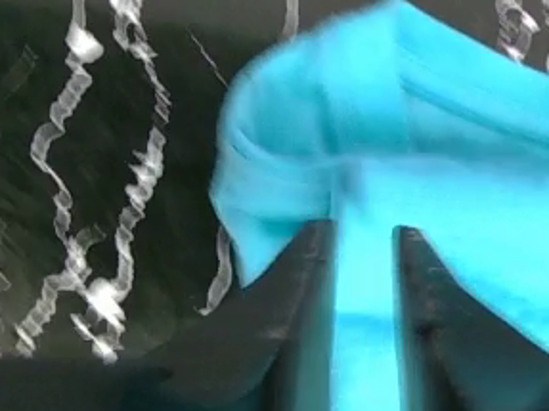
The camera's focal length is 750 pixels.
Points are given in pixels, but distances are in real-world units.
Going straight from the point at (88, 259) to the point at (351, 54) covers 9 centimetres.
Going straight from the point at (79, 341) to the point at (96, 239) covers 3 centimetres.
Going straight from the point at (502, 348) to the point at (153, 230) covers 14 centimetres.
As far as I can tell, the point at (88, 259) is 21 centimetres from the camera.
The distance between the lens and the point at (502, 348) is 8 centimetres.
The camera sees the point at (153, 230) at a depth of 21 centimetres.
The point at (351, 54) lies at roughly 21 centimetres from the camera.
